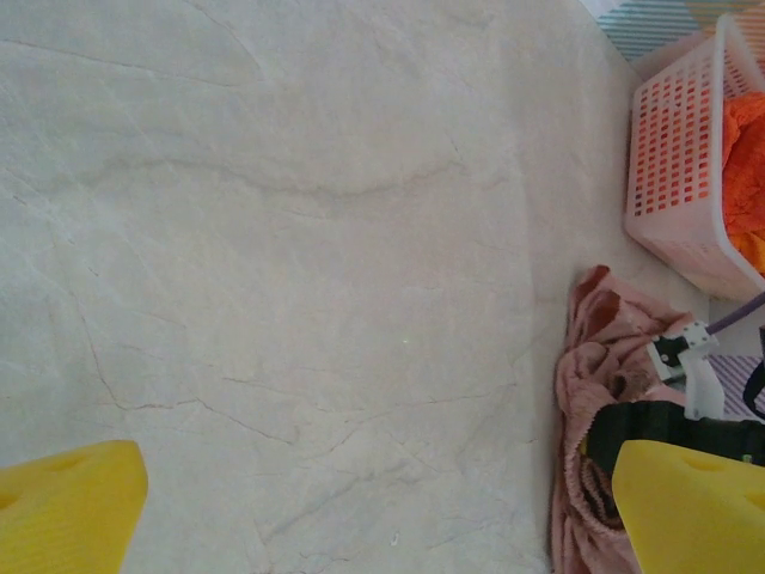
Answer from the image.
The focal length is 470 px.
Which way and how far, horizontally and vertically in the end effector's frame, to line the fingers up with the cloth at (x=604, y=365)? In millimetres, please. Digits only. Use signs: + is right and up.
+212, -182
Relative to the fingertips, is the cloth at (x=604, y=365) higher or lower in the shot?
higher
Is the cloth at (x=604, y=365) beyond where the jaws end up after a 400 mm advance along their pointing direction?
no
